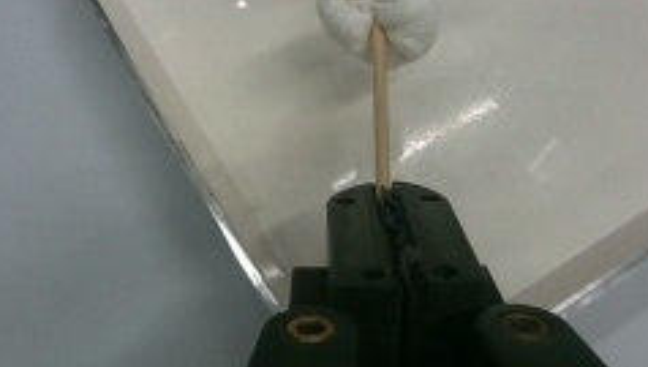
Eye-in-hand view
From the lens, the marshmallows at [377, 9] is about 0.110m away.
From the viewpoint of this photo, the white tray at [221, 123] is 0.139m away.
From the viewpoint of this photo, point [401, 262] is 0.083m away.
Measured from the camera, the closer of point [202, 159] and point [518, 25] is point [202, 159].
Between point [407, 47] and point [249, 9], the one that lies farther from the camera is point [249, 9].
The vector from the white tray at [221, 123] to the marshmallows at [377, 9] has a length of 0.048m.
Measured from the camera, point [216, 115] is 0.140m away.
